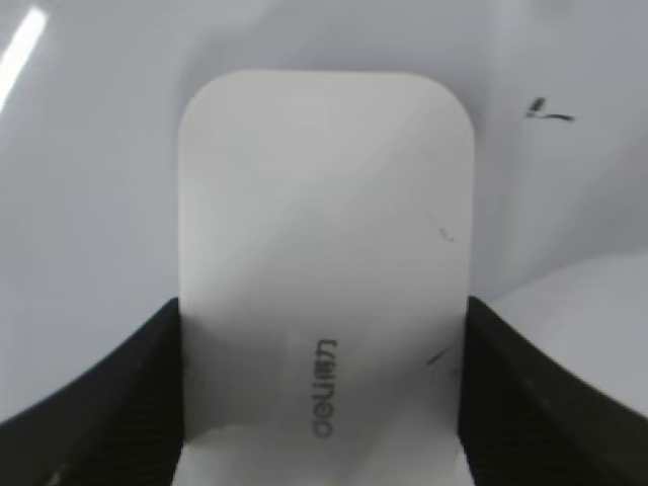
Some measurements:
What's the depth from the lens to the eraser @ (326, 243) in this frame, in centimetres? 10.3 cm
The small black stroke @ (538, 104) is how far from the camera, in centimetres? 11.9 cm
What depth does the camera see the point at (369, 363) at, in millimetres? 105 mm
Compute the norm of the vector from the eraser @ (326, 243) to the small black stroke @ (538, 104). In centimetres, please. 6.2 cm
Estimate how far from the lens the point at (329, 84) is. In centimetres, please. 10.1 cm
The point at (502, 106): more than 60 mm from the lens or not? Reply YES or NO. YES
